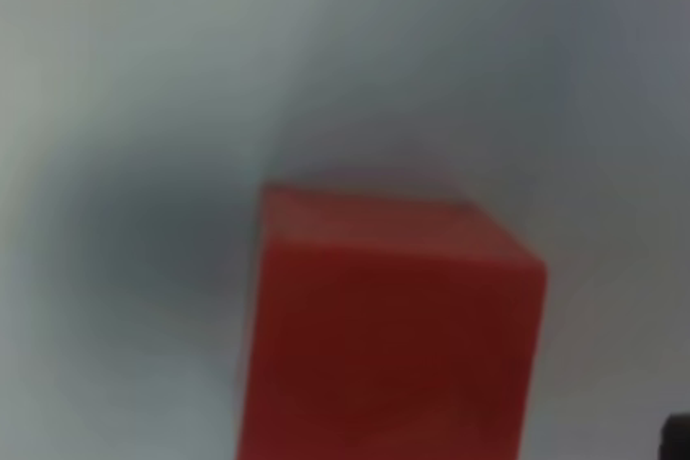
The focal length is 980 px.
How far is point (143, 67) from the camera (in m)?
0.156
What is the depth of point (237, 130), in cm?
15.7
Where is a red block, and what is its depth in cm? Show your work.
Location: (388, 356)
Endpoints: (250, 345), (530, 373)
Size in the image = √((530 − 250)² + (373 − 345)²) = 281 px
True size ≈ 3.6 cm
Depth = focal length × true size ÷ size in the image = 980 × 3.6 ÷ 281 = 12.6 cm
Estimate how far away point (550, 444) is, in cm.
16.6
